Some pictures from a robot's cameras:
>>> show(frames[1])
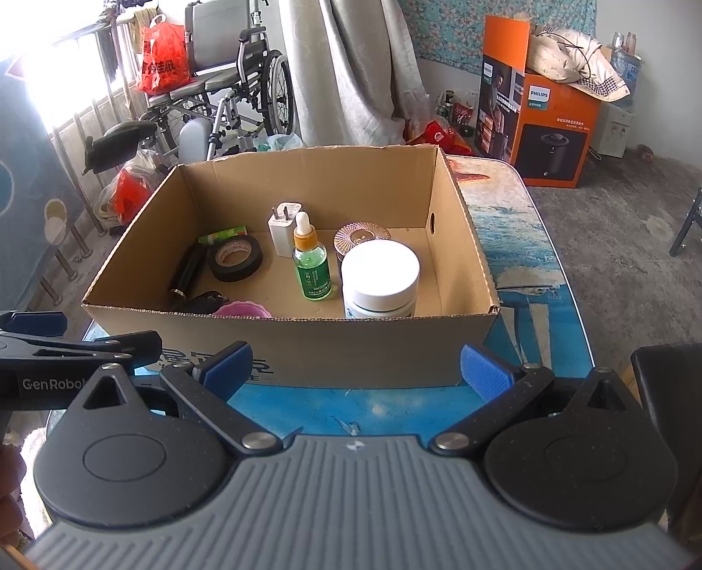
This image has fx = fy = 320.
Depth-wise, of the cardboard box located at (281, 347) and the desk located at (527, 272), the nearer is the cardboard box.
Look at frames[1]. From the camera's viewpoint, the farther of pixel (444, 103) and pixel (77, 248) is pixel (444, 103).
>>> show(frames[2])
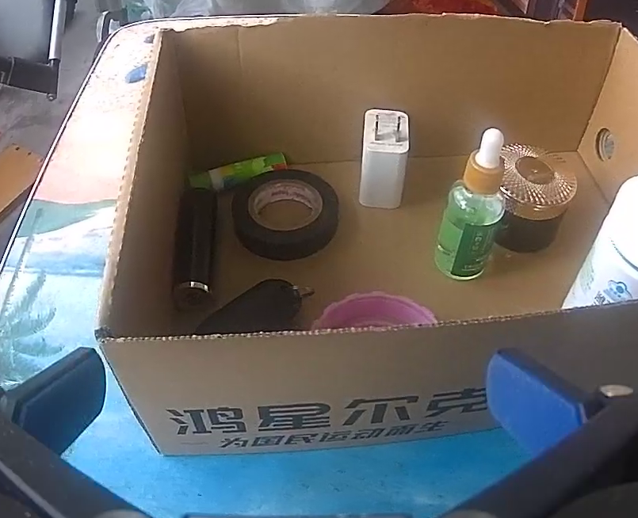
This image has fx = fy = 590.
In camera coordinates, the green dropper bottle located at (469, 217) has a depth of 32.0 cm.
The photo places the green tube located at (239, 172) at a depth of 39.1 cm.
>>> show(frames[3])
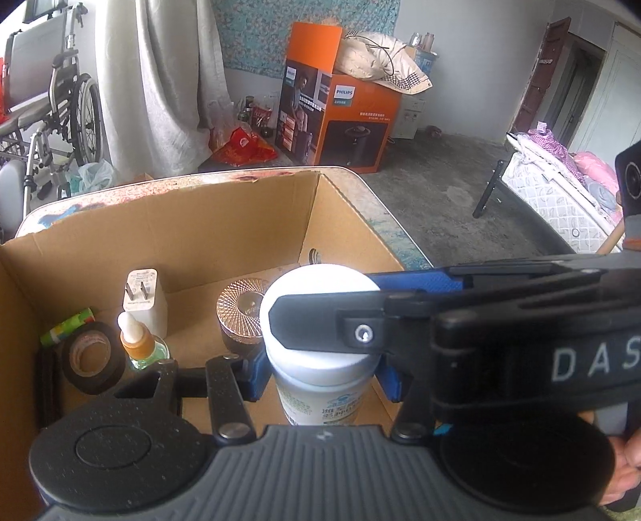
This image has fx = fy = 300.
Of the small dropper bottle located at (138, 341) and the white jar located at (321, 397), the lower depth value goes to the white jar.
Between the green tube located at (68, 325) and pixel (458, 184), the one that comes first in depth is the green tube located at (68, 325).
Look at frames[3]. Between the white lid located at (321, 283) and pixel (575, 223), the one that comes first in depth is the white lid located at (321, 283).
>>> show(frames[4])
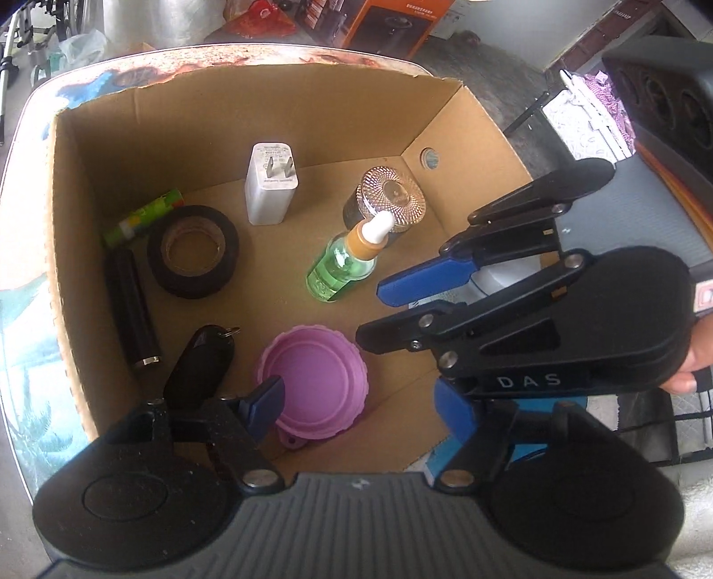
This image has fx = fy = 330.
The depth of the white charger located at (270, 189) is 20.9 cm.
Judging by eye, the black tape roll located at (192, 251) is 21.2 cm from the camera.
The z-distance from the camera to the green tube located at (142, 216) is 19.2 cm.
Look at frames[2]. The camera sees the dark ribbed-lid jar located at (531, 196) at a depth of 33.9 cm.
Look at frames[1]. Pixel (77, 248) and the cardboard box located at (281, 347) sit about 158.3 cm from each other.
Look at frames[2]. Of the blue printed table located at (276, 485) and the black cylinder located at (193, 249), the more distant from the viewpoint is the black cylinder.
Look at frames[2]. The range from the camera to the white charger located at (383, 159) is 36.1 cm.
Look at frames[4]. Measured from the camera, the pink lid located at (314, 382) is 21.3 cm away.
